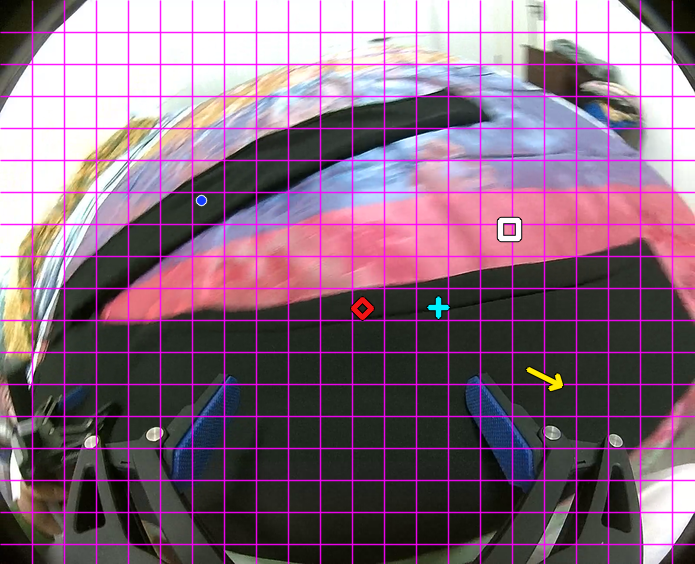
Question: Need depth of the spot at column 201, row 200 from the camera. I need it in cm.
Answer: 32.3 centimetres

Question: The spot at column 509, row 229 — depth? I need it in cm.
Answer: 17.5 centimetres

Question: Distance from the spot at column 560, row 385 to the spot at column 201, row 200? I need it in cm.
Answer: 42.7 centimetres

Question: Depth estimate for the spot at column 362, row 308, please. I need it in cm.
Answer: 16.7 centimetres

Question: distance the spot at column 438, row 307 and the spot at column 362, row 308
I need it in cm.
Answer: 4.7 centimetres

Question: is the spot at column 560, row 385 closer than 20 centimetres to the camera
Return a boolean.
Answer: True

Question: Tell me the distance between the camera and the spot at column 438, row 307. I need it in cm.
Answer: 15.4 centimetres

